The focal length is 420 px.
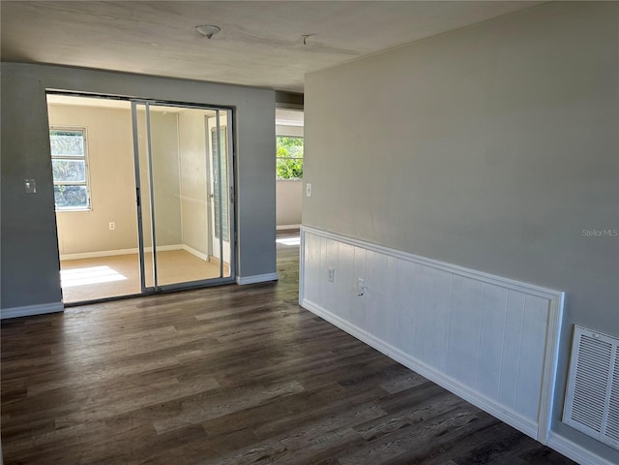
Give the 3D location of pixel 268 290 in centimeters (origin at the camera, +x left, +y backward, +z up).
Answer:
(49, -494, -68)

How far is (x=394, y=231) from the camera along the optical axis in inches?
124

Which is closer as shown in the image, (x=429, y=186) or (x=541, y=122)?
(x=541, y=122)

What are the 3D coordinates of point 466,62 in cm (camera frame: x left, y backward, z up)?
(-95, -253, 103)

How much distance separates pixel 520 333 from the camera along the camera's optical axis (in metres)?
2.33

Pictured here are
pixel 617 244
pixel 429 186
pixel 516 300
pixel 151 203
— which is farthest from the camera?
pixel 151 203

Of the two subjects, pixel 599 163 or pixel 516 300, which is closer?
pixel 599 163

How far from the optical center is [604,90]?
190 cm

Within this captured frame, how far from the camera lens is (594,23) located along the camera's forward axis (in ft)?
6.28

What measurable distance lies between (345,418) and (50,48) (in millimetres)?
3382

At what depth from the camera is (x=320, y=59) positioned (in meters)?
3.39

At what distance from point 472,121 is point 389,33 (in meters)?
0.78

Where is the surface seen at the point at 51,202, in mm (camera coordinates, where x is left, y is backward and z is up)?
(2469, -3984, 283)

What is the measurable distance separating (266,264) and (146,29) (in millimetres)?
3192

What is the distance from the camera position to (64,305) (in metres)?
4.22

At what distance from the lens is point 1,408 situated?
8.28 feet

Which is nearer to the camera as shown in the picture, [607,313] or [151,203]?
[607,313]

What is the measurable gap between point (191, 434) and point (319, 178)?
2.46 meters

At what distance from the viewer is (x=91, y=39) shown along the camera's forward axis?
2.89 meters

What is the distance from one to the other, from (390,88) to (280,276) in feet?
10.3

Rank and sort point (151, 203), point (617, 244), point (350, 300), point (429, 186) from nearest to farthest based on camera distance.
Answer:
point (617, 244)
point (429, 186)
point (350, 300)
point (151, 203)

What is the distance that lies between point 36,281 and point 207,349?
1.98 metres

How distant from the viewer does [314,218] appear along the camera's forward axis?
4102 millimetres
